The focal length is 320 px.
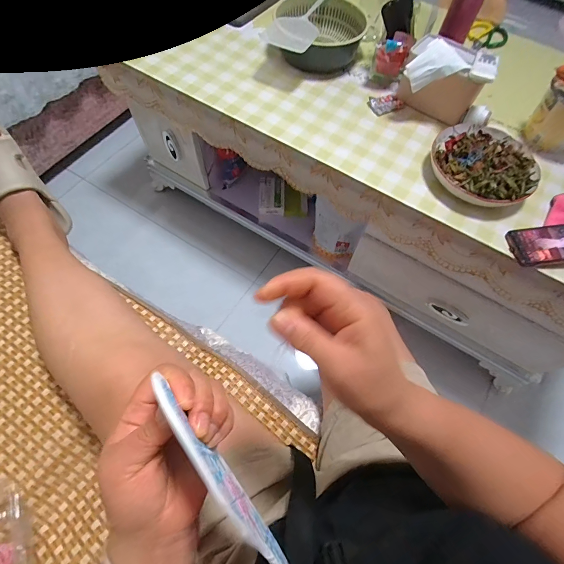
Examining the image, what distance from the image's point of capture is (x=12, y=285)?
0.567 metres

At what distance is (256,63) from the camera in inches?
31.50

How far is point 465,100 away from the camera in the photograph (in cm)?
67.3

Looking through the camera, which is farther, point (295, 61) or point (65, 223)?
point (295, 61)

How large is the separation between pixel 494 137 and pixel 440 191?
0.655 feet

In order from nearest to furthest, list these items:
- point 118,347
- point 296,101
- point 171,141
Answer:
point 118,347, point 296,101, point 171,141

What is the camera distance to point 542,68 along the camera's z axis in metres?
0.695

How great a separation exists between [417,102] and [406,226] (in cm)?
30.6

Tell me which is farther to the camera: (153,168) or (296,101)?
(153,168)

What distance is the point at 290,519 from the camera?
33.4cm

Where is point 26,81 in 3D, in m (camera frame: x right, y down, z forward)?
(-0.767, -0.602, 0.980)

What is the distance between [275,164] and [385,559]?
0.706 m

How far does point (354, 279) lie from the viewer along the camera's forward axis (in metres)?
0.968

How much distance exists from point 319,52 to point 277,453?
886 millimetres

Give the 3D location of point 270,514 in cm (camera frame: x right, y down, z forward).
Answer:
(-1.2, 25.1, 33.8)

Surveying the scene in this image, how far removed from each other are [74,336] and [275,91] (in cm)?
66.4

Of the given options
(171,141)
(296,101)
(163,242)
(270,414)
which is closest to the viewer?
(270,414)

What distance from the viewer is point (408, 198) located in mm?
629

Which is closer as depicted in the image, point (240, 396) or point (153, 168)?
point (240, 396)

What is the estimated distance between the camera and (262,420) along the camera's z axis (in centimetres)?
50.7

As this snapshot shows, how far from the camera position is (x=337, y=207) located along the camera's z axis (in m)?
0.730

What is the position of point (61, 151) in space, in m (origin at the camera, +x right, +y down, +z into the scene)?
(-0.834, -0.490, 1.226)

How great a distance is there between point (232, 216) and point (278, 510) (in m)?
0.931
